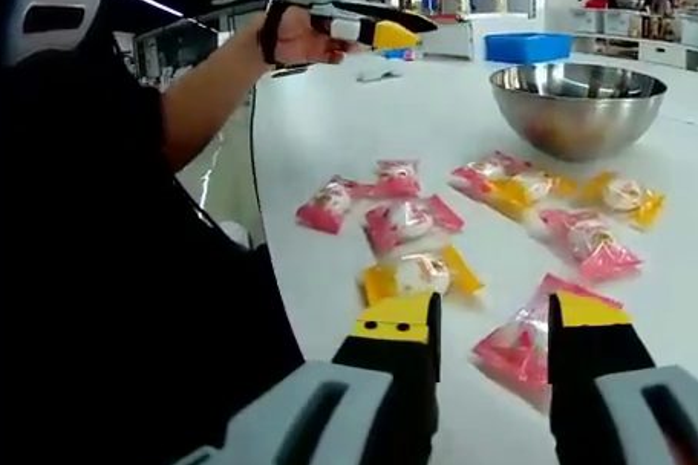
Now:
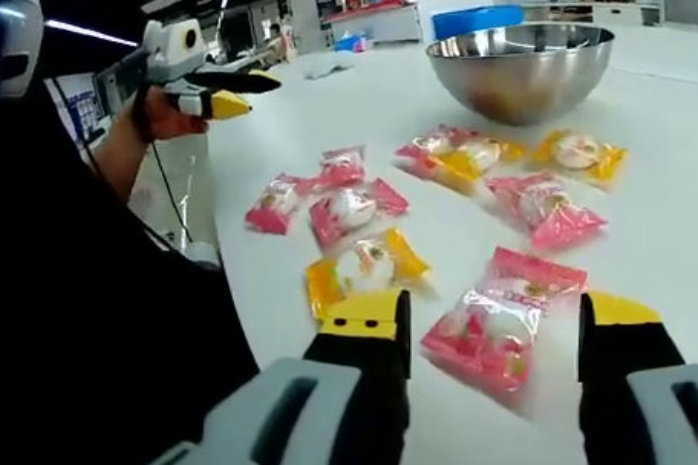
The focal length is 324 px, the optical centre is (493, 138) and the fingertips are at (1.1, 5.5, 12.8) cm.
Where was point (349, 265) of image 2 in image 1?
[410, 274]
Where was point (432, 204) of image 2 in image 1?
[486, 226]
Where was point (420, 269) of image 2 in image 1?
[475, 286]
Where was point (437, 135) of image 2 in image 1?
[493, 161]
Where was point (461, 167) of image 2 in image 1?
[515, 195]
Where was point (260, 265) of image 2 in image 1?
[312, 262]
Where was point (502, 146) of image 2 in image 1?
[554, 180]
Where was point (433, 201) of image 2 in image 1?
[487, 223]
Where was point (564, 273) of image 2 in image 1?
[604, 302]
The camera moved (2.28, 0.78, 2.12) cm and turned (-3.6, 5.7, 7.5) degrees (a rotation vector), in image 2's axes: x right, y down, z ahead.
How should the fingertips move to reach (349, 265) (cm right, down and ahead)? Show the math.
Match in image 1: (410, 274)
Lens distortion: too large to triangulate
Estimated depth ≈ 15.6 cm
Right of the camera ≈ -7.9 cm
Down from the camera ≈ 7.0 cm
From the fingertips = (right, down, depth) − fingertips = (-7.9, 7.0, 15.6) − (1.1, 5.5, 12.8) = (-9.0, 1.5, 2.8) cm
Would closing now pinch that exact spot? no
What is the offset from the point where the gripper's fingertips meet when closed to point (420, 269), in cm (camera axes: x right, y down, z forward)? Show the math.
Match in image 1: (475, 286)
Lens distortion: too large to triangulate
Estimated depth ≈ 16.2 cm
Right of the camera ≈ -3.9 cm
Down from the camera ≈ 7.1 cm
From the fingertips = (right, down, depth) − fingertips = (-3.9, 7.1, 16.2) − (1.1, 5.5, 12.8) = (-5.0, 1.6, 3.4) cm
Would closing now pinch that exact spot? no
